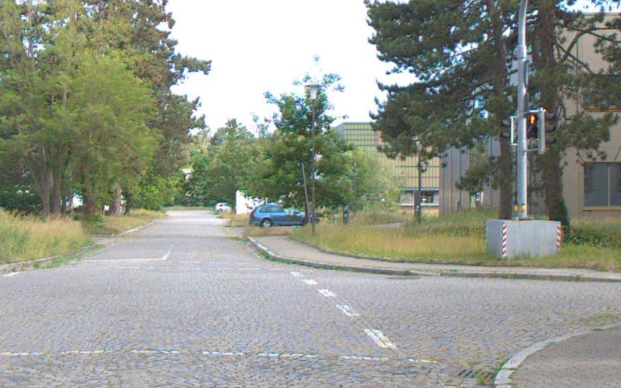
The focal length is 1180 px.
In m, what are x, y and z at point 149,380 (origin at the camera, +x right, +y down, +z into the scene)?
(-1.39, 1.52, 10.08)

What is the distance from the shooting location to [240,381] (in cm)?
1011

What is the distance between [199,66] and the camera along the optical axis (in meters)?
69.9

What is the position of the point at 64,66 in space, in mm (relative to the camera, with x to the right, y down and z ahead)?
(-11992, -5957, 57217)

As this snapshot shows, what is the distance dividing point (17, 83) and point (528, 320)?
47.1 m

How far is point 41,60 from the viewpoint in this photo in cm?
5780

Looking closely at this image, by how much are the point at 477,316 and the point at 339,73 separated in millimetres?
39412

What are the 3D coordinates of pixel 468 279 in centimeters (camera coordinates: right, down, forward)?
(312, 162, 2376)

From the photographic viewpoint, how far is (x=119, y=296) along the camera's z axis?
60.8ft

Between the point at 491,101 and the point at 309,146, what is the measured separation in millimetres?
13772

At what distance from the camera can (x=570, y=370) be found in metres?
10.8

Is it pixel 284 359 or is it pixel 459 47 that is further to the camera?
pixel 459 47

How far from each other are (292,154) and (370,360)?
42.9 meters

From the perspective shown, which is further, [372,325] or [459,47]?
[459,47]

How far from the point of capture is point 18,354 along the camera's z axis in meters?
11.7

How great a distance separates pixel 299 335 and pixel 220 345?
4.30ft

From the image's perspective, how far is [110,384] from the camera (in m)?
9.72

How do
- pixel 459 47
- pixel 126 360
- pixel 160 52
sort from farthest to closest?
pixel 160 52 > pixel 459 47 > pixel 126 360

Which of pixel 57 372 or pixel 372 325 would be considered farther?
pixel 372 325

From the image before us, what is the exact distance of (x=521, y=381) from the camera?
10161 millimetres

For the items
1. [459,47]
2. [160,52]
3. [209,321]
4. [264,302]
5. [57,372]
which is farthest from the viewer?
[160,52]

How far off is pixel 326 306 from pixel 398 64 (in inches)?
1161

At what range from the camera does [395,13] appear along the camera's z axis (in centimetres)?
4626
